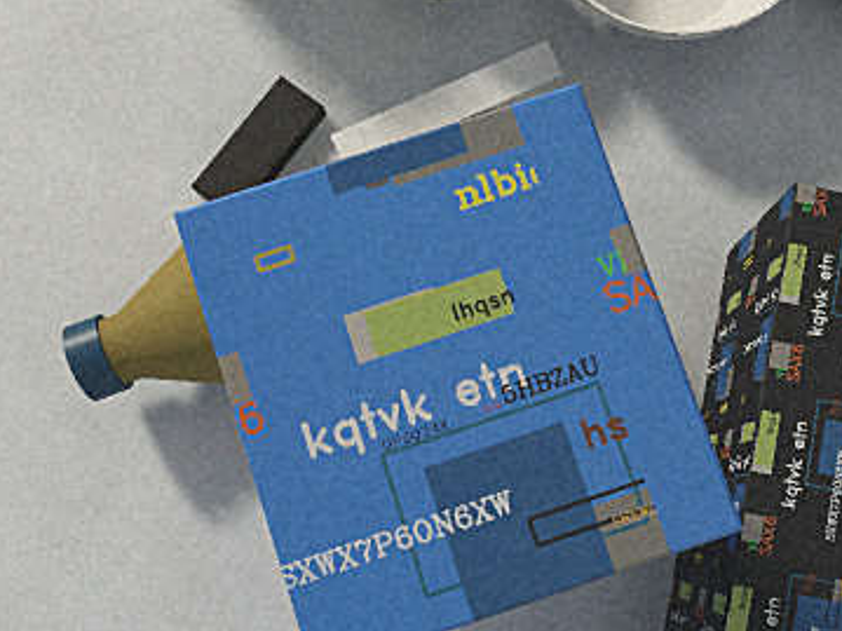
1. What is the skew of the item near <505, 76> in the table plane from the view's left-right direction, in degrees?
24
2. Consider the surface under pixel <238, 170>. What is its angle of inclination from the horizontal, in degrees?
0
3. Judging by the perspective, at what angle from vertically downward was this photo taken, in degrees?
12
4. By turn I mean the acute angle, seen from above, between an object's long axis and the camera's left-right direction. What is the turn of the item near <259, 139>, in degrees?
53
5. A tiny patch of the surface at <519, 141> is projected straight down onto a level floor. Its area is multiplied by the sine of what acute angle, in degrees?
90
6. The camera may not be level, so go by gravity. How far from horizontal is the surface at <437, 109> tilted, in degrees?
0
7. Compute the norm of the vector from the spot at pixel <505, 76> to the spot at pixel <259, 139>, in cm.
10
